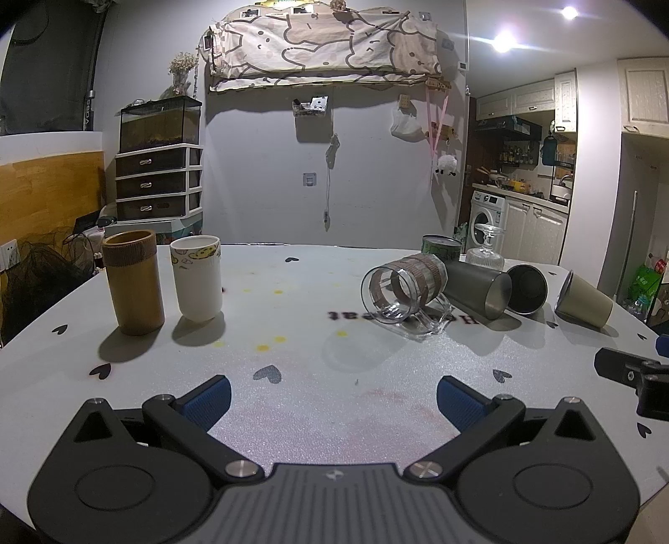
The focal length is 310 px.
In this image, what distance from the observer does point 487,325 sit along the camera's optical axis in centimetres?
40.6

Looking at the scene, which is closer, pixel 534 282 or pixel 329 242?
pixel 534 282

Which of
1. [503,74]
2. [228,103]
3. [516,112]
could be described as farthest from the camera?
[516,112]

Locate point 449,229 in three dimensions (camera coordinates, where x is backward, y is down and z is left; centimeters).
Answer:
(-129.2, -33.4, -51.5)

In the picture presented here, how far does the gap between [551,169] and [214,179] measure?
9.219 feet

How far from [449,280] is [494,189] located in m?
2.709

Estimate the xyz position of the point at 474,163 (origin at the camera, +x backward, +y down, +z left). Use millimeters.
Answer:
(-2953, -1567, -1563)

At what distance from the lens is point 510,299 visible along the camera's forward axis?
0.453 meters

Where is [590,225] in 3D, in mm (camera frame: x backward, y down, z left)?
(-1392, -491, -1590)

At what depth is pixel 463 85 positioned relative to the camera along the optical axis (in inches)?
39.45

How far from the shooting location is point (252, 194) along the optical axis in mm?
1202

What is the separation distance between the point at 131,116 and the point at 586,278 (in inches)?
98.30

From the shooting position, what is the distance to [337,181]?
47.14 inches

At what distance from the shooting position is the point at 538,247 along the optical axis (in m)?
1.968

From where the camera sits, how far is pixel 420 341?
36.4 cm

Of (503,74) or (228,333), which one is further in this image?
(503,74)

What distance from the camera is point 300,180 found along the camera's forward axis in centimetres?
119.0

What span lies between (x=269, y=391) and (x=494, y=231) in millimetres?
420

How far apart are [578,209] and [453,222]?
1111 mm

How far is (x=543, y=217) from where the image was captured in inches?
73.73

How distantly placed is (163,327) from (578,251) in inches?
85.62

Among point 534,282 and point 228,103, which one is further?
point 228,103

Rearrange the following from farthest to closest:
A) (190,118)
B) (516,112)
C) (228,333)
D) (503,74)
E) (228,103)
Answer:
(516,112) > (503,74) > (228,103) > (190,118) > (228,333)
